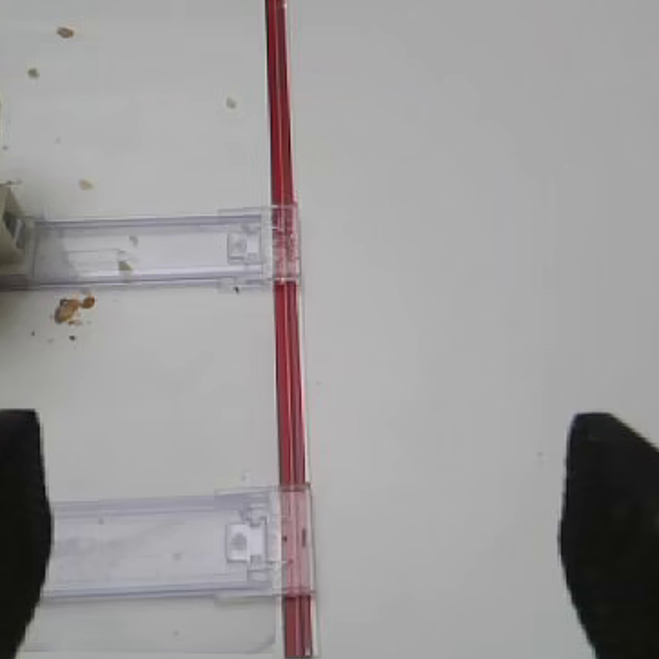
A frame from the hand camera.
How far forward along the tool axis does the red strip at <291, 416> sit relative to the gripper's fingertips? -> Around 204mm forward.
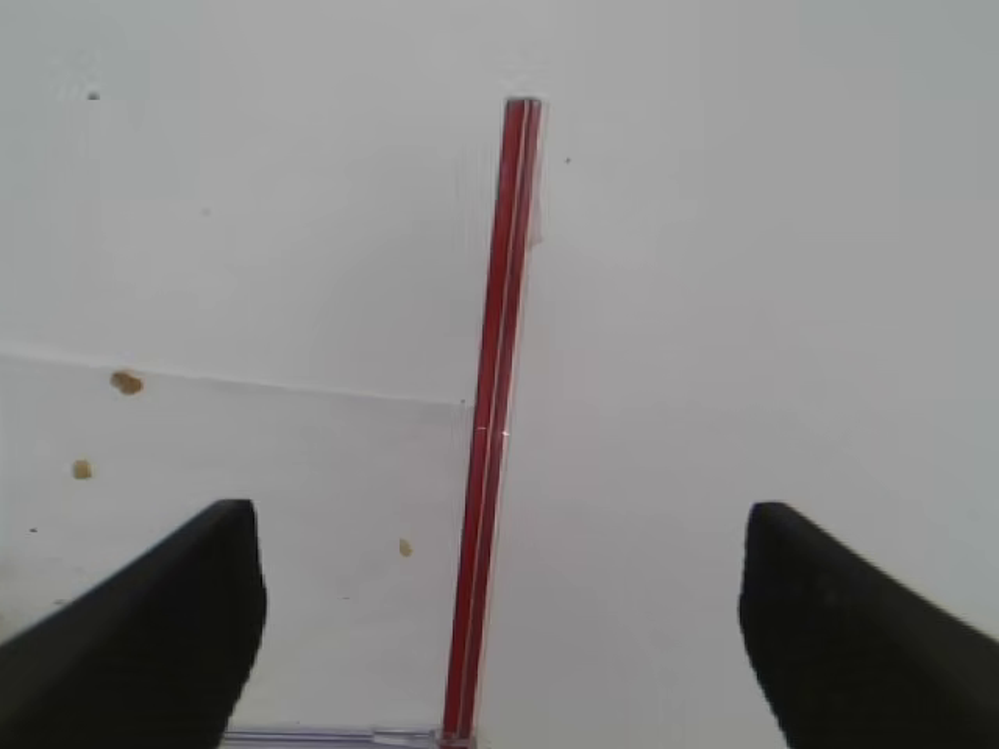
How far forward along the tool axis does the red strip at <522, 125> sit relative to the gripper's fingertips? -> Around 136mm forward.
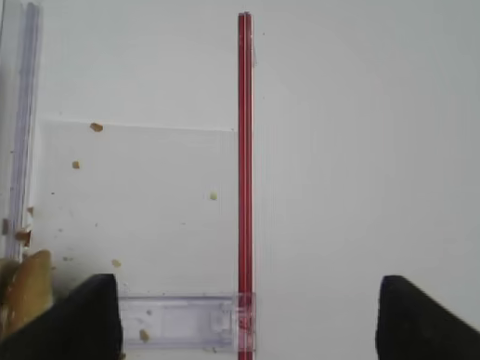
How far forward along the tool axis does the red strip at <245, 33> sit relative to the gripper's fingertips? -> Around 279mm forward.
